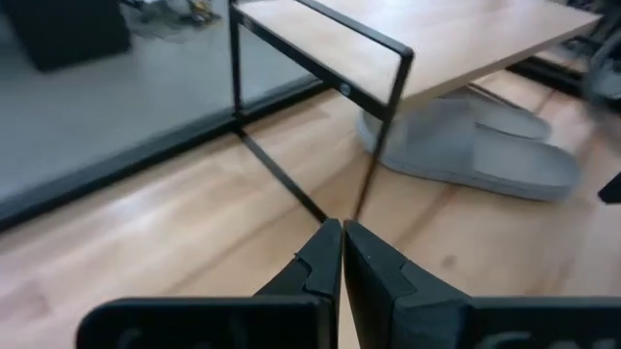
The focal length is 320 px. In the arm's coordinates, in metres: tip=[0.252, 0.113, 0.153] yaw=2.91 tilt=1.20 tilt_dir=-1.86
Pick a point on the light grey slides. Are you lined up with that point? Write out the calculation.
Light grey slides: at (485, 150)
Where the gripper would land, going straight down: below the image
Offset right in the image ≈ 0.213 m
Offset up in the image ≈ 0.231 m
Image right, in the arm's axes = (cos(yaw), sin(yaw)) = (cos(2.91), sin(2.91)) = (-0.973, 0.230)
Image up, in the arm's axes = (-sin(yaw), cos(yaw)) = (-0.230, -0.973)
Move = offset right × image right + offset up × image up = 0.213 × (-0.973, 0.230) + 0.231 × (-0.230, -0.973) = (-0.260, -0.176) m
Goal = tip + move = (0.252, 0.113) + (-0.260, -0.176) = (-0.008, -0.063) m
Distance to move = √((-0.260)² + (-0.176)²) = 0.314 m
Lined up (within 0.02 m)? 0.314 ≥ 0.02, so no
